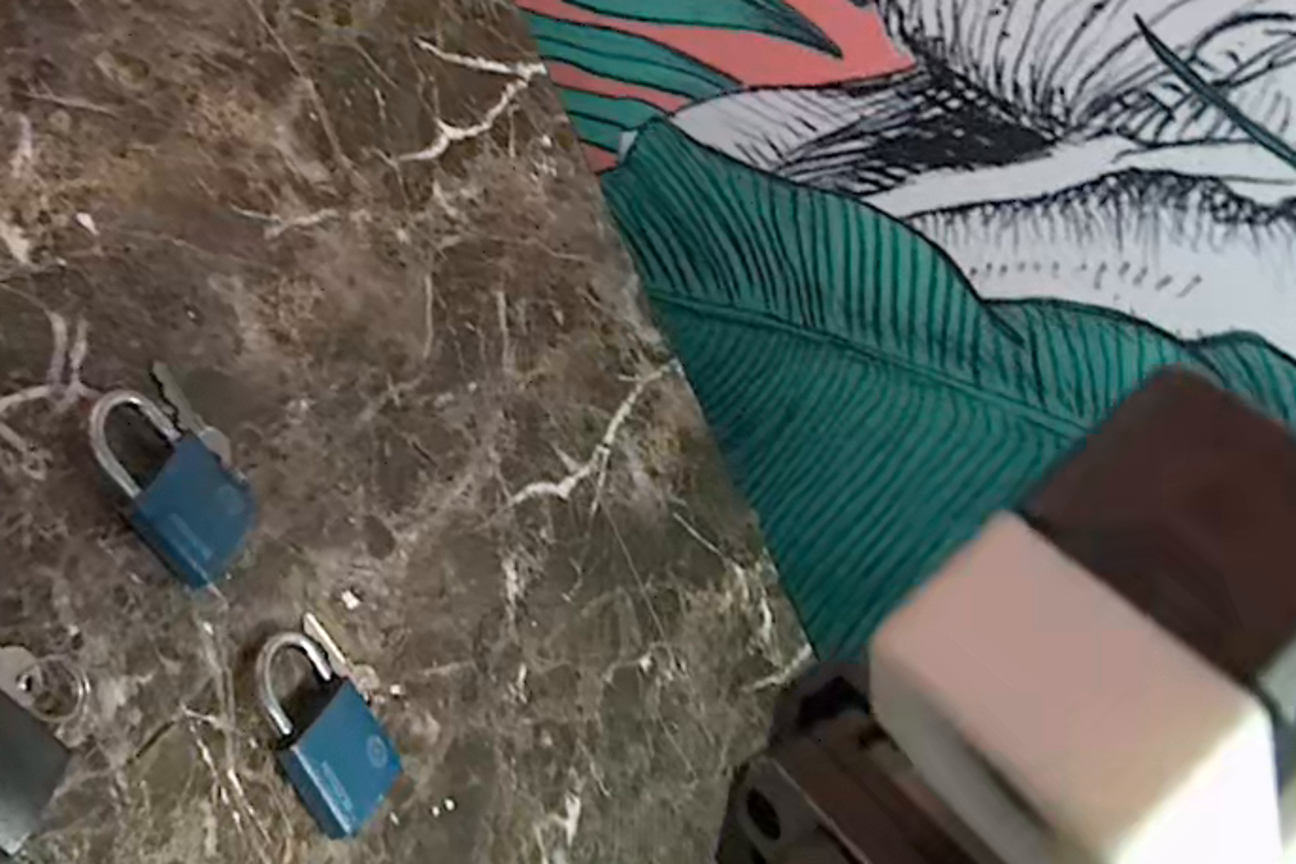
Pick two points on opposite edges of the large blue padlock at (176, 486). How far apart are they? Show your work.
True size ≈ 6.7 cm
Edges: (115, 390), (227, 567)
Size in the image = √((227 − 115)² + (567 − 390)²) = 209 px
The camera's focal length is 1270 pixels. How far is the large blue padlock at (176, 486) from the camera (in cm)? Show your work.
Depth = focal length × true size ÷ size in the image = 1270 × 6.7 ÷ 209 = 40.7 cm
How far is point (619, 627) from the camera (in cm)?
59.0
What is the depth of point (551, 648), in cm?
54.5
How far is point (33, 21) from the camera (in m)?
0.453
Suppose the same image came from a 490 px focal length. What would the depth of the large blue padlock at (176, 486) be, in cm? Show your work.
Depth = focal length × true size ÷ size in the image = 490 × 6.7 ÷ 209 = 15.7 cm
